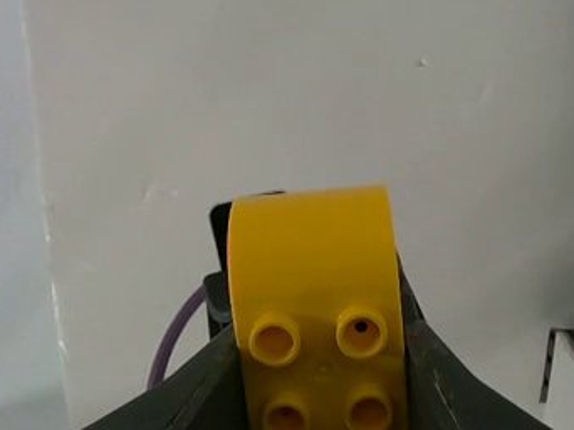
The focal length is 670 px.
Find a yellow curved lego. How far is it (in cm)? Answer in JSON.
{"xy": [313, 254], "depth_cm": 12.3}
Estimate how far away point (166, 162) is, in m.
0.655
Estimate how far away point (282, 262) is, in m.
0.123
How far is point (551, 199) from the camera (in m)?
0.676
